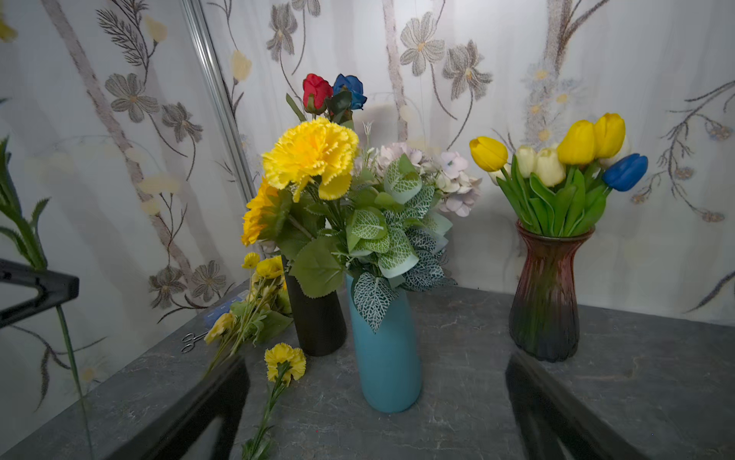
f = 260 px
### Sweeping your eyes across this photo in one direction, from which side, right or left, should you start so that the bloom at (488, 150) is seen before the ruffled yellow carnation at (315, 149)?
Right.

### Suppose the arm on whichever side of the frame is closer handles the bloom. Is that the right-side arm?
Yes.

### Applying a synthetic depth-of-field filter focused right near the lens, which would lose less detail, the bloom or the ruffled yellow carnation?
The ruffled yellow carnation.

